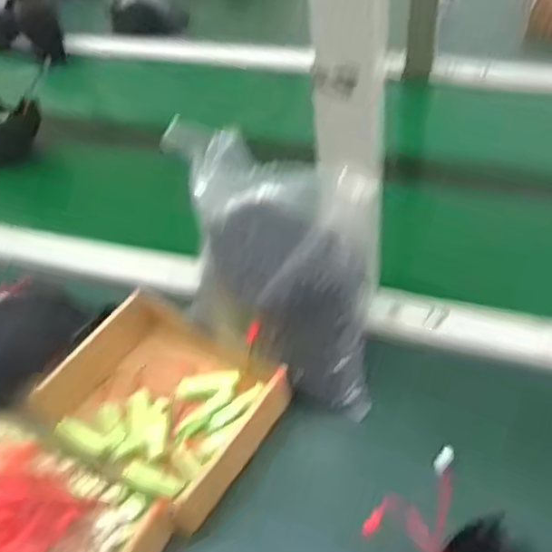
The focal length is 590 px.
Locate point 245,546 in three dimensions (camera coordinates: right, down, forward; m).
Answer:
(-0.022, 0.190, 0.426)

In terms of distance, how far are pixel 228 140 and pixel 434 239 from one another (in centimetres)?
54.3

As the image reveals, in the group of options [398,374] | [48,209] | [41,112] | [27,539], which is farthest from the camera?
[48,209]

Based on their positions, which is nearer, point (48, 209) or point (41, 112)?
point (41, 112)

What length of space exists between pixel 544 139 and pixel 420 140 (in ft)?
0.56

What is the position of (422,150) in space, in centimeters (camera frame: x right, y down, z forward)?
(22.0, -18.9, 88.0)

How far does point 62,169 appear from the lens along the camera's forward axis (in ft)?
2.79

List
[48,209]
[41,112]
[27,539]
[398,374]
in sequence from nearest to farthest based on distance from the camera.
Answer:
[27,539], [398,374], [41,112], [48,209]

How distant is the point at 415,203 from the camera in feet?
2.96

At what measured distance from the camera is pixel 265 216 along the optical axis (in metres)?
0.42

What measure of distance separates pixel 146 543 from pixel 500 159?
0.69 metres

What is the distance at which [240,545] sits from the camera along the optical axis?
0.43m

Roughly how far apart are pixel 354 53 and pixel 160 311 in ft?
0.95

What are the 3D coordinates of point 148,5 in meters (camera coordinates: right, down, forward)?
(-0.216, -0.459, 0.987)

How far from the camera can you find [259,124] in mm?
1016

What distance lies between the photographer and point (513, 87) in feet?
2.69

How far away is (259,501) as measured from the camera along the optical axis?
450 millimetres

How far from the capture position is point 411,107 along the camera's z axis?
2.833 feet

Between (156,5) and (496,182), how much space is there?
2.063 ft

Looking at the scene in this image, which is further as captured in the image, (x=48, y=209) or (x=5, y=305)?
(x=48, y=209)

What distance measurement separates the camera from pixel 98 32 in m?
1.03

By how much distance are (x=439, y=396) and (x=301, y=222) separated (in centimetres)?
19.5
